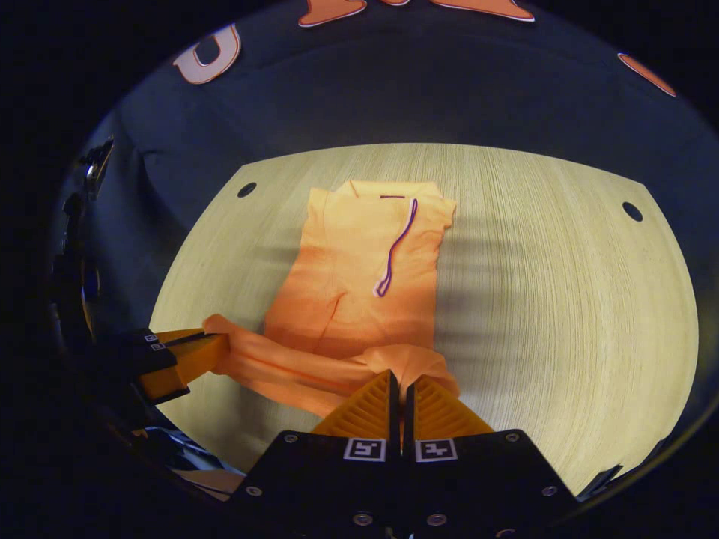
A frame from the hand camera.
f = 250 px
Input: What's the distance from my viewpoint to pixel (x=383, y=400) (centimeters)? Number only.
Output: 10.7
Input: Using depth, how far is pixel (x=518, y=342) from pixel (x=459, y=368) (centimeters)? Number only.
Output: 7.1
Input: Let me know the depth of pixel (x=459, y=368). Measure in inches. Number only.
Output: 8.2
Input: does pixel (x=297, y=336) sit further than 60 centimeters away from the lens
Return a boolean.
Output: false
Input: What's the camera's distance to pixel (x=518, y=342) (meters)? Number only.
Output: 0.199
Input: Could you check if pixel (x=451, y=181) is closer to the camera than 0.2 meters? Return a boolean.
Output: false
